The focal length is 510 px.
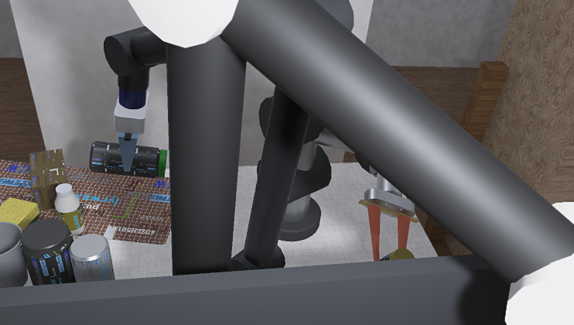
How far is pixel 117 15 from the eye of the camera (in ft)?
4.54

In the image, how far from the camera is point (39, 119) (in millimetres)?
1525

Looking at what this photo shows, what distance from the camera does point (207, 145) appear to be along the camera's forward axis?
463 millimetres

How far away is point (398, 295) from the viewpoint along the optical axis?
49.5 cm

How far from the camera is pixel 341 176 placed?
1.31 meters

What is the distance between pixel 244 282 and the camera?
454 millimetres

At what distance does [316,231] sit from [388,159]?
76.0 centimetres

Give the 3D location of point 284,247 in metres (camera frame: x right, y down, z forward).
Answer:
(-0.006, 0.182, 1.087)

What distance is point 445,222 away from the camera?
1.289 ft

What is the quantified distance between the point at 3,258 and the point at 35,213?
22.0cm

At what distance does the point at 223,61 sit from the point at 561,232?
0.29 m

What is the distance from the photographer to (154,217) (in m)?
1.12

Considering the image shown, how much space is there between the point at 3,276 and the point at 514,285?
85.3 cm

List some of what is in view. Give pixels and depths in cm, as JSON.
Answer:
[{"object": "can", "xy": [91, 258], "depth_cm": 86.1}, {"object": "box", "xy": [46, 176], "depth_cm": 109.8}, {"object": "jar", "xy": [48, 251], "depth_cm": 86.3}]

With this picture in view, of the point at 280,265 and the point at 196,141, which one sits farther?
the point at 280,265

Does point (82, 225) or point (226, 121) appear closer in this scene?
point (226, 121)

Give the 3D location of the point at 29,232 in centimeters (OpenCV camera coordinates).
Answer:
(-44.8, 12.2, 88.1)

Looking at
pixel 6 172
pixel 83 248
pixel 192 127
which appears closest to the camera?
pixel 192 127
